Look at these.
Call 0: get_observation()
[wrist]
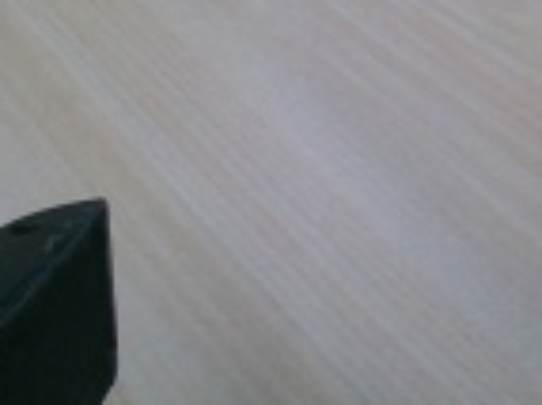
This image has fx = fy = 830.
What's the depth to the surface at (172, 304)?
Around 16.7 cm.

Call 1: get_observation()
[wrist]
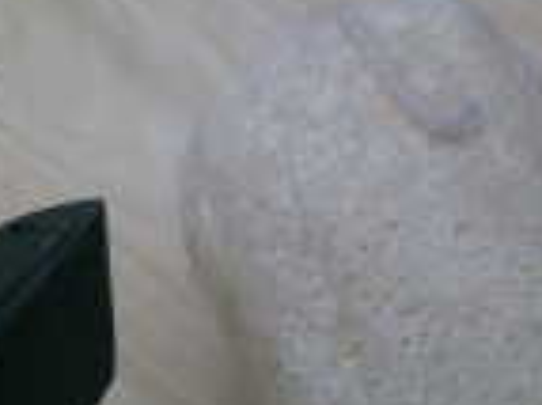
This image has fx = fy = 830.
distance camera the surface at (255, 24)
19.2 cm from the camera.

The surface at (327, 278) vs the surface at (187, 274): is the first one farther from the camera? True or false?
false

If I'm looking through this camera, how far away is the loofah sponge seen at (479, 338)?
About 9.4 cm from the camera.

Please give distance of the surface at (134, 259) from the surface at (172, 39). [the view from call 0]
Just about 5.8 cm.

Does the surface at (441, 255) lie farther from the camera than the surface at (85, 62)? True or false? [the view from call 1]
false

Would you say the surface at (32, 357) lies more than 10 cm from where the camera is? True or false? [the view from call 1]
false

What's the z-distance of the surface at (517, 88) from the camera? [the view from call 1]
Its depth is about 11.0 cm.

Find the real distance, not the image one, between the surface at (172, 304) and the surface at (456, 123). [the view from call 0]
7.5 cm or so.

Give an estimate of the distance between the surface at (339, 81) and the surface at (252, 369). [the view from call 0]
Straight line: 7.1 cm.

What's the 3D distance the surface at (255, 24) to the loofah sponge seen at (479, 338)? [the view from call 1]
approx 11.7 cm

